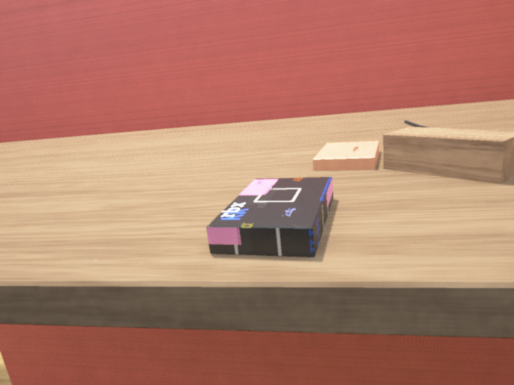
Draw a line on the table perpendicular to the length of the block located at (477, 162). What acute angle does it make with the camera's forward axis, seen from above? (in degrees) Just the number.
51
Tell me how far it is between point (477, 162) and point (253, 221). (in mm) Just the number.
199
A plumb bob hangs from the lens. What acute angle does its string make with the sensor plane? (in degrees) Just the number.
17
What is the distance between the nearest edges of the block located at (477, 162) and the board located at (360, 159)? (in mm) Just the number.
8
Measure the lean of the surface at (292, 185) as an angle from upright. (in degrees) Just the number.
90
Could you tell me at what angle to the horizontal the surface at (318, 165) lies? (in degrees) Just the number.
90
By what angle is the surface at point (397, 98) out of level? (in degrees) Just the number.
90
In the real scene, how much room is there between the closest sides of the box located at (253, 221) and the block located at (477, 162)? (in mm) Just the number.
96
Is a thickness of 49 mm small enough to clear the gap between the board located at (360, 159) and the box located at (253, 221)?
yep
